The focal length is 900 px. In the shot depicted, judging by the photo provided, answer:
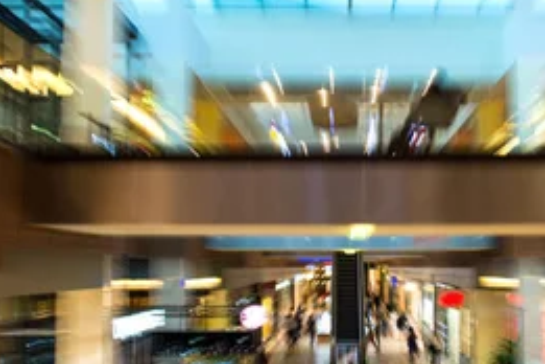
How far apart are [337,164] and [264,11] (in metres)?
3.10

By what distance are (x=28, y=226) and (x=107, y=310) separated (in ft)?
17.2

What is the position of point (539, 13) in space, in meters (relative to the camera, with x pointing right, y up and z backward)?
(3.25, 2.05, -10.59)

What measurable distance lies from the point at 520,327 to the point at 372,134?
10889 mm

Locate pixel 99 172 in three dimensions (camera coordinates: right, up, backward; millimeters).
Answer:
(-1786, 101, -9695)

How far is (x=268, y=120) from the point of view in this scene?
986 centimetres

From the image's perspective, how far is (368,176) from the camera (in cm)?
938

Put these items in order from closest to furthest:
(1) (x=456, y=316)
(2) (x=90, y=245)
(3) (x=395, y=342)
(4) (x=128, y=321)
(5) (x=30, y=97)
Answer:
(5) (x=30, y=97) → (2) (x=90, y=245) → (4) (x=128, y=321) → (1) (x=456, y=316) → (3) (x=395, y=342)

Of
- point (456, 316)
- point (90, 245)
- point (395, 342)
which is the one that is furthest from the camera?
point (395, 342)

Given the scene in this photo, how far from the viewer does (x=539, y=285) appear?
1799 centimetres

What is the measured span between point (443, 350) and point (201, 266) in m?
11.8

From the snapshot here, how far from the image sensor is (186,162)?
9.72m

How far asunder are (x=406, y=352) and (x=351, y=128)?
85.0 feet

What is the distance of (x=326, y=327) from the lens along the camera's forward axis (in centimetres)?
4231

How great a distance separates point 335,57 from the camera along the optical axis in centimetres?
1082

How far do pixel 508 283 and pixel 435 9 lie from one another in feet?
30.0

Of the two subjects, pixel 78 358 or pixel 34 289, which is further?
pixel 78 358

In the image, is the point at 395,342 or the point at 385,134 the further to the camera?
the point at 395,342

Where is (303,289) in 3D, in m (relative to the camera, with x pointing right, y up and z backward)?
(2.04, -6.79, -56.94)

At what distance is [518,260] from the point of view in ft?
58.5

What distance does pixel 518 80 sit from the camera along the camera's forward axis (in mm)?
9872

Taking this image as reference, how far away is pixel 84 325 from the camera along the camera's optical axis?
14.3 meters

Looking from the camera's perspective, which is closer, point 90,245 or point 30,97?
point 30,97
